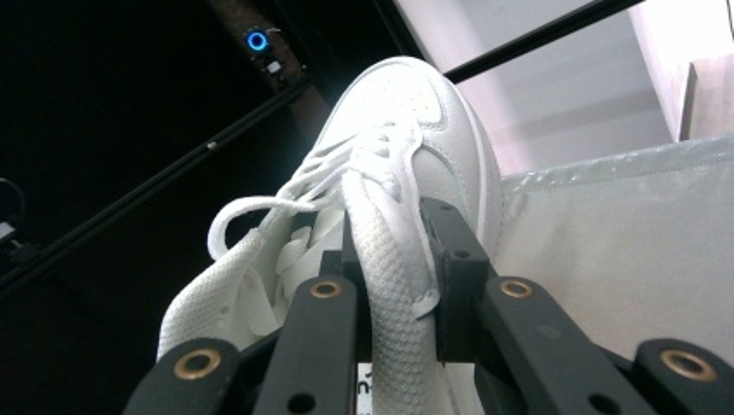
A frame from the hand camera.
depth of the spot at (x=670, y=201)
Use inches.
Maybe 9.3 in.

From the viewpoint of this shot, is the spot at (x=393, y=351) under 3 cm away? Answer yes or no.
No

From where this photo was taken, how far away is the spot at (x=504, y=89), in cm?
It's about 160.3 cm away.

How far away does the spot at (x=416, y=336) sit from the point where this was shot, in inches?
I'd estimate 3.1 in.

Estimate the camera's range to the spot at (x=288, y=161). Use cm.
It's about 136.0 cm away.

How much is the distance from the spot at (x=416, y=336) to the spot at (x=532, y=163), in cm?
My estimate is 184.3 cm.

